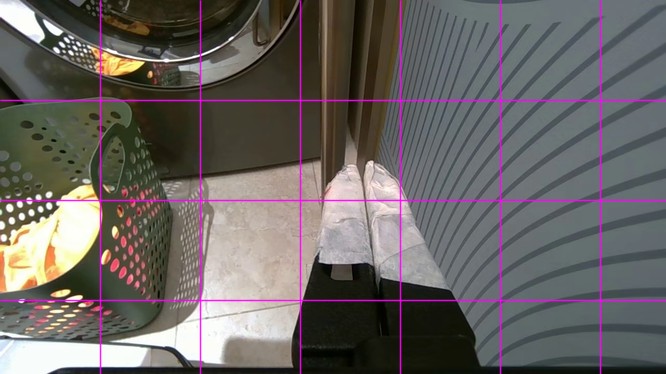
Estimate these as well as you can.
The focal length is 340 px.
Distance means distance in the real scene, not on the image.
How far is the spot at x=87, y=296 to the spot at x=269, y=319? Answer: 0.330 m or so.
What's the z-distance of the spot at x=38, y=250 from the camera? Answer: I'd say 0.594 m.
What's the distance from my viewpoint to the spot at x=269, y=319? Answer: 0.696 m from the camera.
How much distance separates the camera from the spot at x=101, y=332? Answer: 0.611 m from the camera.
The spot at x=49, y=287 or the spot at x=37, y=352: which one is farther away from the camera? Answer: The spot at x=37, y=352 is farther.
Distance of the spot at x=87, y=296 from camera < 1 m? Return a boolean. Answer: true
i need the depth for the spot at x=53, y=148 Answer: Approximately 0.691 m.
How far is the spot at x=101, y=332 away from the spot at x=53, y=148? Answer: Estimated: 0.389 m.
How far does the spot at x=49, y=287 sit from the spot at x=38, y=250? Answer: Best guess: 0.228 m.
